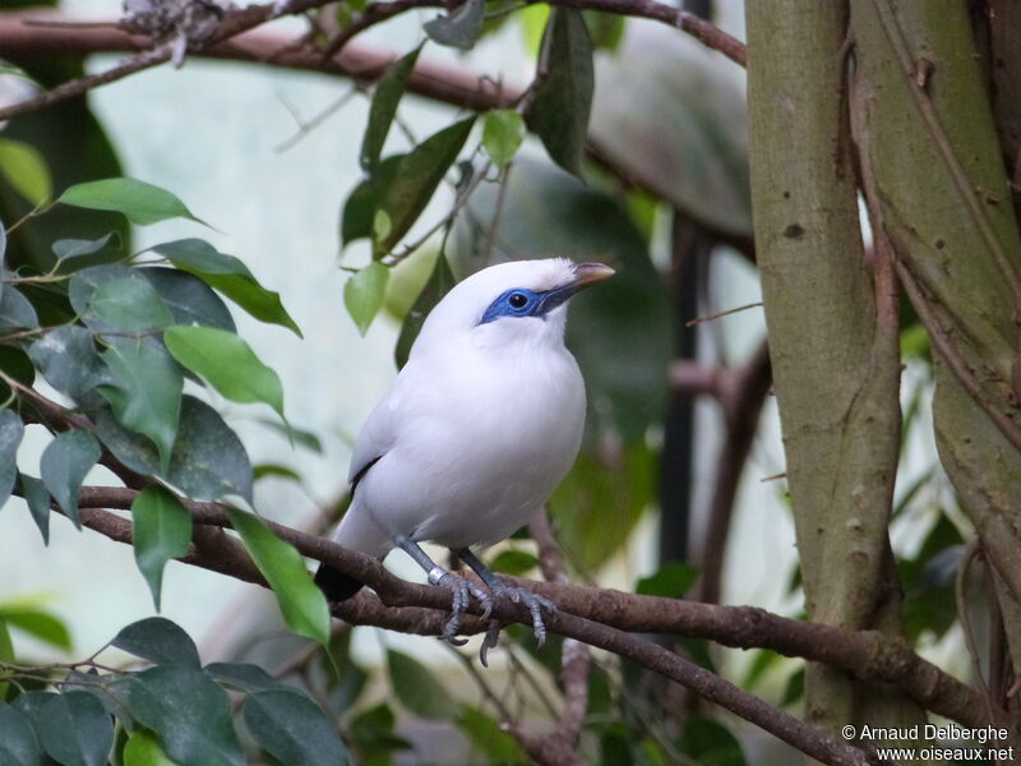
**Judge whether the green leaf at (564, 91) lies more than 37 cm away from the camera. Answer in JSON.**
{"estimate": true}

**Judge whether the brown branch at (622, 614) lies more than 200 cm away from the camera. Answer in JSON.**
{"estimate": false}

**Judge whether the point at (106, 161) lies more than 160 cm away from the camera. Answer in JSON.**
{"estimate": false}

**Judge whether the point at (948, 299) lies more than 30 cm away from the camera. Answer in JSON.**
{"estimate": true}

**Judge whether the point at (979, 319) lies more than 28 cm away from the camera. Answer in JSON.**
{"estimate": true}

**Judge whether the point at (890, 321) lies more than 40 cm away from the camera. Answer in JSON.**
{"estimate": true}

